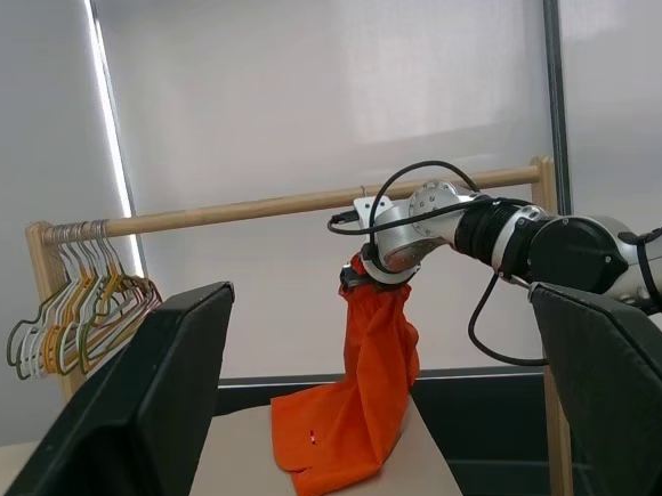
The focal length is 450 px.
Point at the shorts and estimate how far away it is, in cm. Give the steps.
Pixel: (356, 387)
Edges: (295, 487), (403, 308)
Size in the image = √((403 - 295)² + (487 - 308)²) = 209 px
True size ≈ 24.3 cm
Depth = focal length × true size / size in the image = 450 × 24.3 / 209 = 52.3 cm
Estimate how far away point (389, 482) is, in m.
0.47
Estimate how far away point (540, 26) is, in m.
1.03
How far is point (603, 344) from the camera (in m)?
0.08
